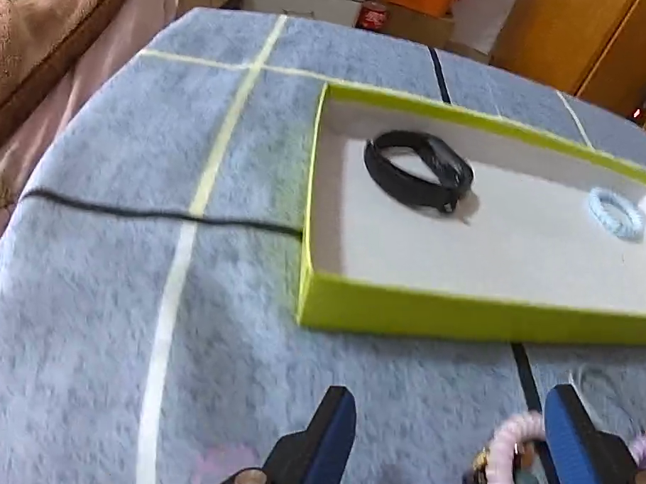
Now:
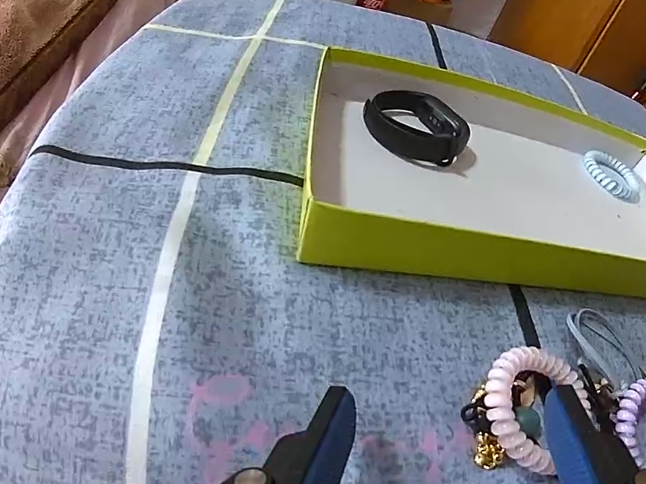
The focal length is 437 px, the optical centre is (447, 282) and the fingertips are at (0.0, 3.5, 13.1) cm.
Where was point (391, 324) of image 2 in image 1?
[393, 390]
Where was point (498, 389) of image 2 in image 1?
[499, 461]
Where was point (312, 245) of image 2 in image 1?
[313, 310]
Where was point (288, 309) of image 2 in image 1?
[290, 377]
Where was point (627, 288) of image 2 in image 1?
[630, 338]
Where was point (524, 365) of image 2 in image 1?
[525, 435]
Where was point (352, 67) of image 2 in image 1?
[353, 104]
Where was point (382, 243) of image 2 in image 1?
[384, 309]
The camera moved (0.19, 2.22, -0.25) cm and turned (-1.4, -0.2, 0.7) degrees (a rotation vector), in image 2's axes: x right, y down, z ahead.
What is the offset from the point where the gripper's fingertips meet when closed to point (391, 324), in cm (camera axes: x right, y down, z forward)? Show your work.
Match in image 1: (393, 390)
Lens distortion: small
Corrected for the turn = (393, 390) rotated by (1.4, 0.2, -0.7) degrees = (396, 379)
Shift in y = 379 - 324 = 55 px
Pixels from centre = 379 - 282 = 97 px
Depth = (focal length × move down - pixels from centre × move ahead) / shift = (437 × 2.22 - 97 × (-0.25)) / 55 = (970.14 - (-24.25)) / 55 = 994.39 / 55 = 18.1 cm
Right of the camera = (x - centre x) × depth / focal length = (391 - 447) × 18.1 / 437 = -2.3 cm
Down from the camera = (y - centre y) × depth / focal length = (324 - 282) × 18.1 / 437 = 1.7 cm
From the fingertips = (right, down, depth) - fingertips = (-2.3, 1.7, 18.1) - (0.0, 3.5, 13.1) = (-2.3, -1.8, 5.0) cm
Between the fingers? no
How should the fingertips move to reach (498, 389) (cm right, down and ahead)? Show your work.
Match in image 1: (499, 461)
Lens distortion: too large to triangulate
Estimated depth ≈ 14.6 cm
Right of the camera = (x - centre x) × depth / focal length = (498 - 447) × 14.6 / 437 = 1.7 cm
Down from the camera = (y - centre y) × depth / focal length = (389 - 282) × 14.6 / 437 = 3.6 cm
From the fingertips = (right, down, depth) - fingertips = (1.7, 3.6, 14.6) - (0.0, 3.5, 13.1) = (1.7, 0.1, 1.5) cm
Between the fingers? maybe
